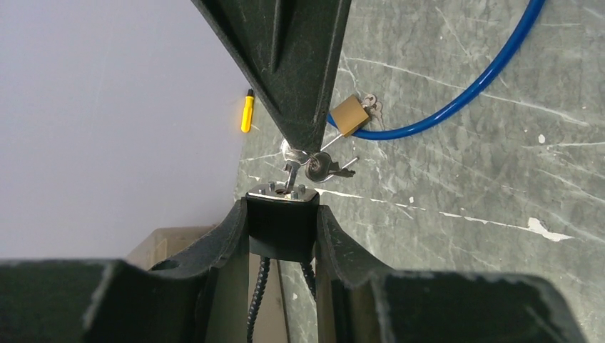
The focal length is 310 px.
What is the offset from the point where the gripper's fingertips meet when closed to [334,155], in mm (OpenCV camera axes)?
(58, -46, 337)

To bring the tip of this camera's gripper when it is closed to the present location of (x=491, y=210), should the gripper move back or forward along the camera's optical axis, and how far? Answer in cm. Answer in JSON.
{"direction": "forward", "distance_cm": 15.6}

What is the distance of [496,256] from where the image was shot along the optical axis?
29.5 centimetres

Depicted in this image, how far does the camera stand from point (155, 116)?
0.60 metres

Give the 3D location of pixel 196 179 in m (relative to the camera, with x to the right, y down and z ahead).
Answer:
(-0.227, 0.013, 0.665)

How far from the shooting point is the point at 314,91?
12.1cm

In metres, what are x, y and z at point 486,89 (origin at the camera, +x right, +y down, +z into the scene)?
(0.197, -0.090, 0.327)

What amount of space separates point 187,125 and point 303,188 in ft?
1.85

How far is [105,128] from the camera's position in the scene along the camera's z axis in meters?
0.55

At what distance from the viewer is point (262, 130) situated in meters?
0.67

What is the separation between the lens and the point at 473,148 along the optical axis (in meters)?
0.33

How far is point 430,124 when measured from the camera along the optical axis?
363 millimetres

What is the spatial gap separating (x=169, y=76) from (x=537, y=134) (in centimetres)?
60.5

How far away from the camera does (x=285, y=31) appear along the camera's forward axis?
113mm

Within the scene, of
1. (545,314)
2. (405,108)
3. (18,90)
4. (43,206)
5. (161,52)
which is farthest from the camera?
(161,52)

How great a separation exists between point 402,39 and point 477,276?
17.72 inches

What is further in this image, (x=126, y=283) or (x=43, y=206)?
(x=43, y=206)

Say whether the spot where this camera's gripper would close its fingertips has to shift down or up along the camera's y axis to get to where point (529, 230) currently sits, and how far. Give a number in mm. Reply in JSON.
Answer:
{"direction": "down", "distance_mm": 35}

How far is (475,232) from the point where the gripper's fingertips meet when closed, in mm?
251

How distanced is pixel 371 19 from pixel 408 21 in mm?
73

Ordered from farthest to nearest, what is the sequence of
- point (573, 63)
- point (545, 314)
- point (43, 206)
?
point (43, 206), point (573, 63), point (545, 314)

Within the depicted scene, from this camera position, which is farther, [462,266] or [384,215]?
[384,215]

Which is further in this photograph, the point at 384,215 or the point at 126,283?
the point at 384,215

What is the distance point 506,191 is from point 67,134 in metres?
0.64

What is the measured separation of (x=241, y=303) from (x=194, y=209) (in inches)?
24.28

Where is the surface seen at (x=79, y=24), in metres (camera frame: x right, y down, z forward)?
(-0.375, -0.251, 0.513)

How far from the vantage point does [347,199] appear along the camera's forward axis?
17.84 inches
